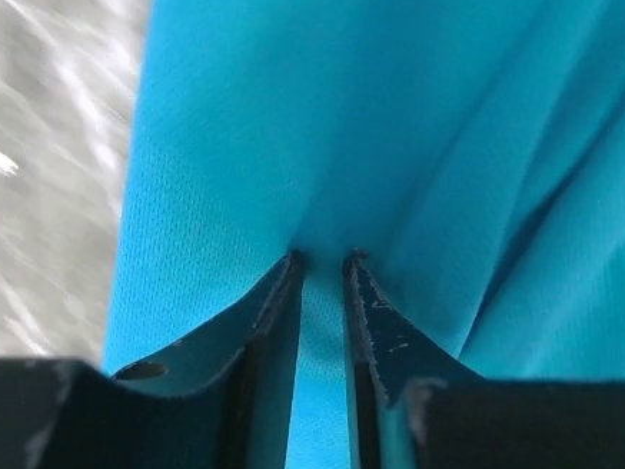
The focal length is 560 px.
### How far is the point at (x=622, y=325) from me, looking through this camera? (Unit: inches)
6 inches

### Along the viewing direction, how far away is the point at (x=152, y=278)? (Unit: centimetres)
15 centimetres

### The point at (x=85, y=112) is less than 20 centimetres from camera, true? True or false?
true

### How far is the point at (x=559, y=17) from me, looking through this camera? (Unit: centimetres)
11 centimetres

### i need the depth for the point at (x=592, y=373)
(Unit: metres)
0.15 metres

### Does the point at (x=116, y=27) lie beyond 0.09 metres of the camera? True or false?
true

